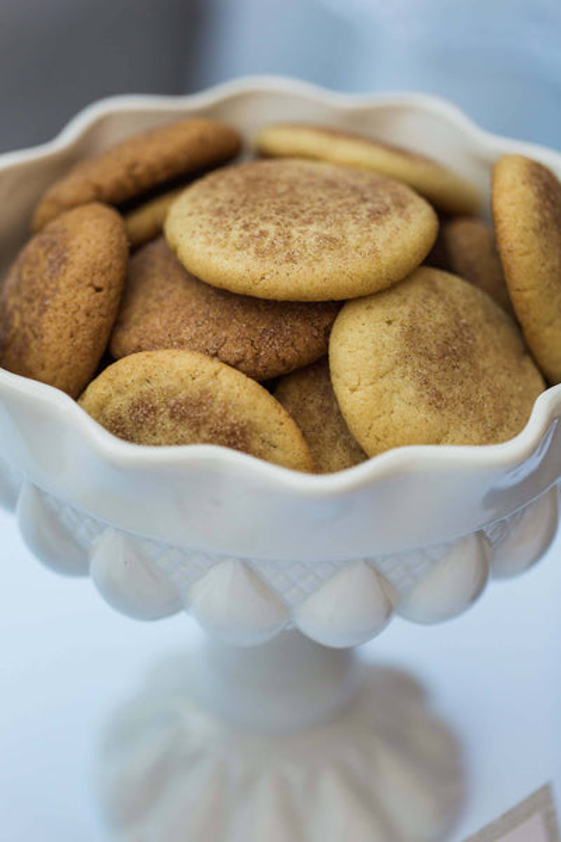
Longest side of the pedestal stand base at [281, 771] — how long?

11.2 cm

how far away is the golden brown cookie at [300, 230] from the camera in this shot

41.9 cm

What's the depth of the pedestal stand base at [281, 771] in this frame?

46.4 cm

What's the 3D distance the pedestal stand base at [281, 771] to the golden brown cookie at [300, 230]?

16.9 cm

